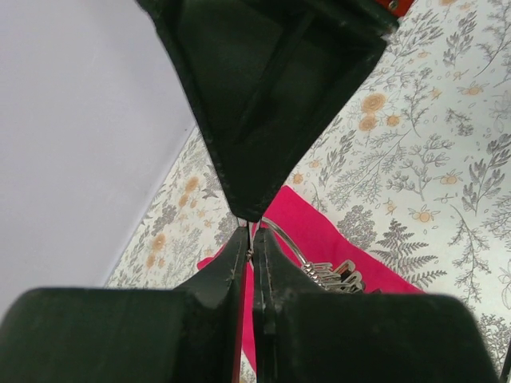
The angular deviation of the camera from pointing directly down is 46°.
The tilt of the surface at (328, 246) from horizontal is 10°.
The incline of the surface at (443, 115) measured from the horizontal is 0°.
